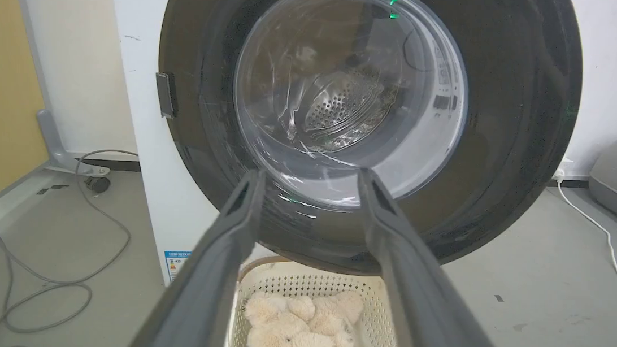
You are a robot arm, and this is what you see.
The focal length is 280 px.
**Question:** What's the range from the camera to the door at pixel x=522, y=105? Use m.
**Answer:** 0.305 m

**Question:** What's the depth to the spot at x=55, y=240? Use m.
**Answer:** 0.743 m

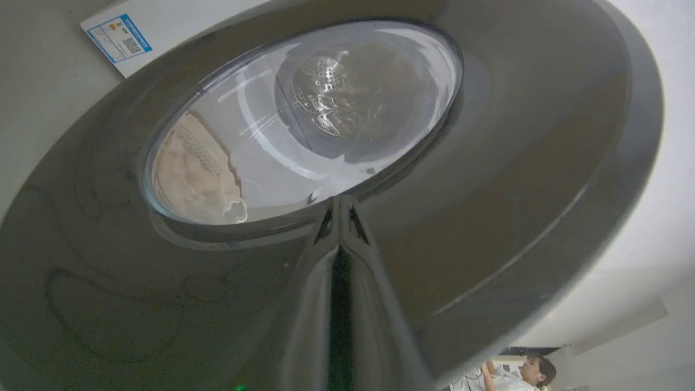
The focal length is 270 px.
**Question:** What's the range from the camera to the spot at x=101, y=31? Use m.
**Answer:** 0.496 m

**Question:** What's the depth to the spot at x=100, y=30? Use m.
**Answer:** 0.494 m

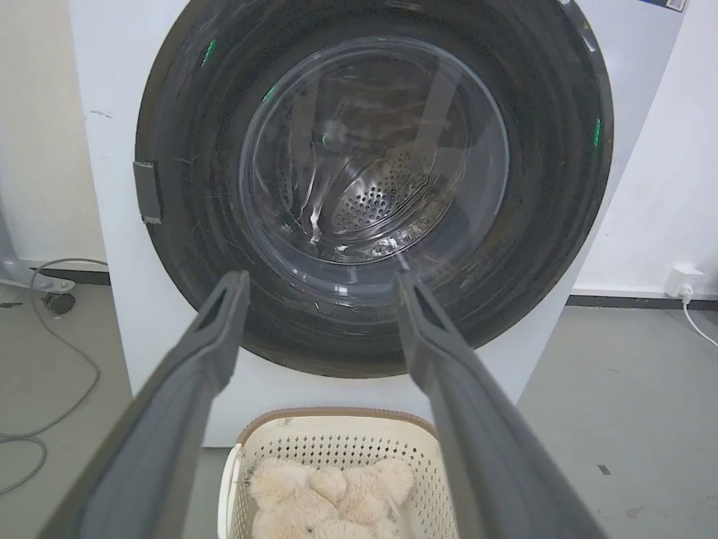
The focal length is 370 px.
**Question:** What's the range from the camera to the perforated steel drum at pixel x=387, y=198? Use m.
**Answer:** 0.471 m

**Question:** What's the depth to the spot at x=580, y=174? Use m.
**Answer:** 0.395 m

